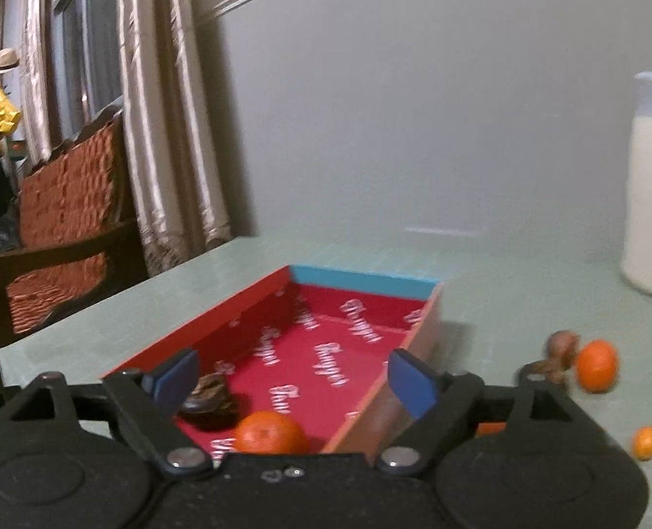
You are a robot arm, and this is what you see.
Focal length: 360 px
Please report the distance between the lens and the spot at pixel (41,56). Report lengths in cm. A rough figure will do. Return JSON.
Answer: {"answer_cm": 129}
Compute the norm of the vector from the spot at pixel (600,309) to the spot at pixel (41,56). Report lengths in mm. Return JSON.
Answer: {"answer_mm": 2415}
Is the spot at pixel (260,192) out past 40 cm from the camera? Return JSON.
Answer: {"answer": true}
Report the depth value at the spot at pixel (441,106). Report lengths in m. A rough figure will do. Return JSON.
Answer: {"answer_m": 0.51}
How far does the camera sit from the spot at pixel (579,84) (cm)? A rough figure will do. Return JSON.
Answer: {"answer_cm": 38}
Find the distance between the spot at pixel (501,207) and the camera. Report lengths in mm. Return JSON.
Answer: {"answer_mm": 508}
